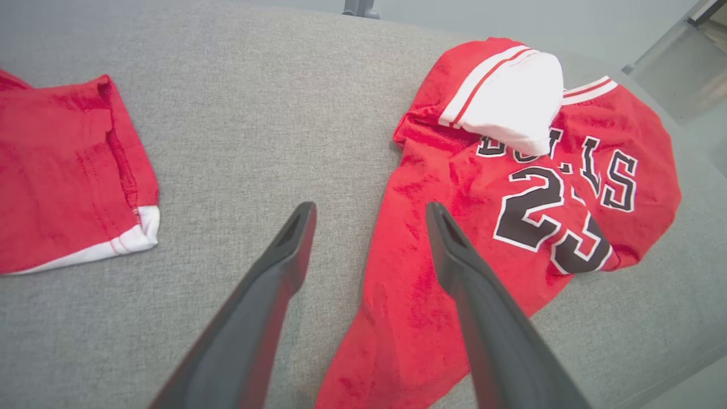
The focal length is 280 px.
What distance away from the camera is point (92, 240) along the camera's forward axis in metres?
0.150

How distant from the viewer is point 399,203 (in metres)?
0.201

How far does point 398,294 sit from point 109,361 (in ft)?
0.524

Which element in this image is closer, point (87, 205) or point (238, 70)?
point (87, 205)

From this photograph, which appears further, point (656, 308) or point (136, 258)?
point (656, 308)

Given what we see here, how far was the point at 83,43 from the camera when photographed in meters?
0.232

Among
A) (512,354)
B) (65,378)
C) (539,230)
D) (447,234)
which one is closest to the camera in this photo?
(512,354)

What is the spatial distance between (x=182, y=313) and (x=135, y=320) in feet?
0.077

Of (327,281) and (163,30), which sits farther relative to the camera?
(163,30)

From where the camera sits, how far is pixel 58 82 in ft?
0.672

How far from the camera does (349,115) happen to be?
0.248 meters

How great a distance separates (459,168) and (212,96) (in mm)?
209

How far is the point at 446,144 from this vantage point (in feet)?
0.752

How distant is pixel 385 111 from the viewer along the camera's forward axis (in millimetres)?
261

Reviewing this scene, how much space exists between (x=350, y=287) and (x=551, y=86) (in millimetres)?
228

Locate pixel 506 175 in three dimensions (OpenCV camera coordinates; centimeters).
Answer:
(11.2, -1.6, 21.5)

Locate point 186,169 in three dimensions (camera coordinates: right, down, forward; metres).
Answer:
(-0.122, -0.018, 0.189)

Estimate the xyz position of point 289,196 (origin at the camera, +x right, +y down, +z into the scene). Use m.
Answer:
(-0.052, 0.000, 0.197)

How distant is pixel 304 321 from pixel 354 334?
31 millimetres

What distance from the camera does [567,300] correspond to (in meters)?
0.213

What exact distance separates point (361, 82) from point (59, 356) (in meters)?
0.288

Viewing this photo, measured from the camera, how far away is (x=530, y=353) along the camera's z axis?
0.188 feet

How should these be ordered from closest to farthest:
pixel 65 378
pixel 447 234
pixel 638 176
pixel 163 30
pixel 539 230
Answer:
1. pixel 447 234
2. pixel 65 378
3. pixel 539 230
4. pixel 638 176
5. pixel 163 30
